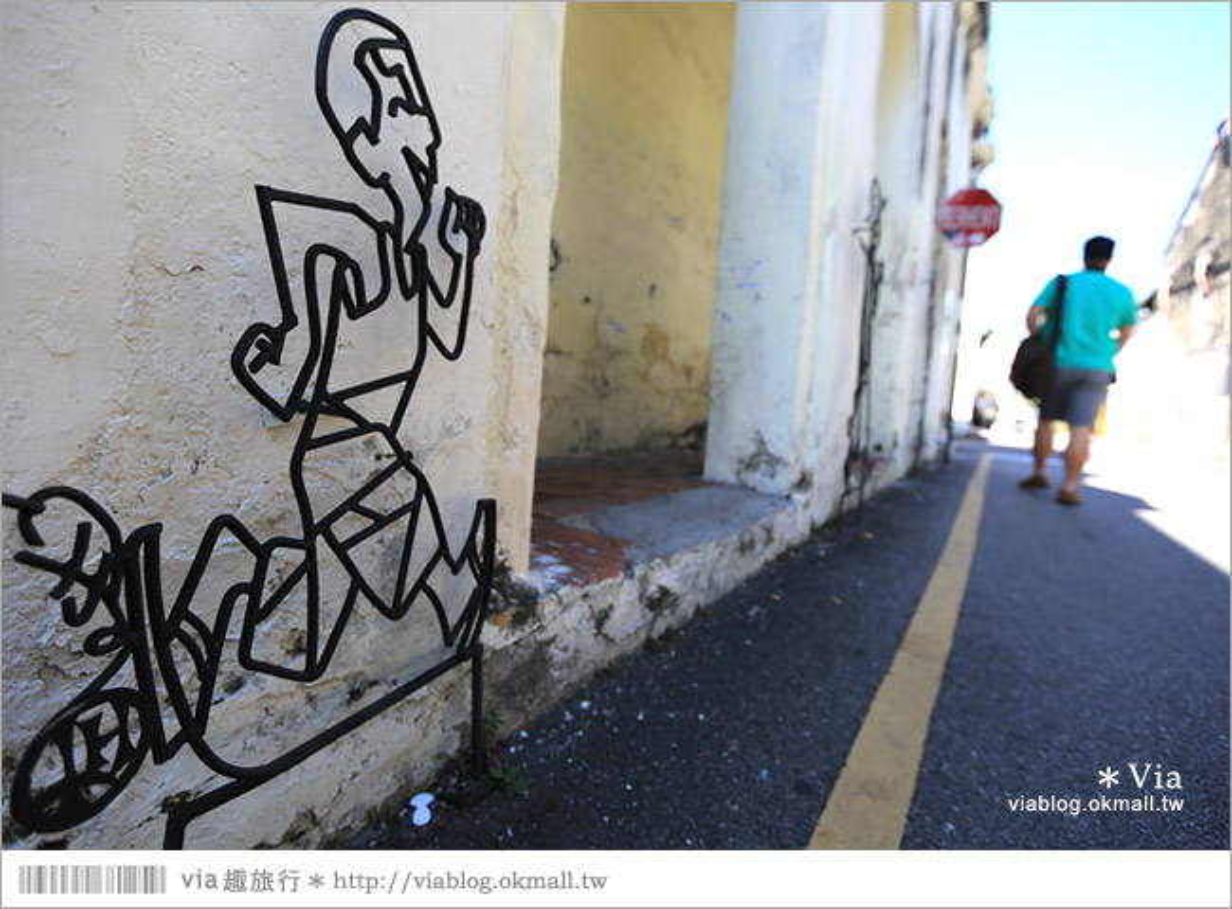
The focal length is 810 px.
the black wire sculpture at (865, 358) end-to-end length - 2.00 m
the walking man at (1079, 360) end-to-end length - 1.61 m
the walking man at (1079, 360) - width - 0.58 m
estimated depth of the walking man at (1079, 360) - 4.92 m
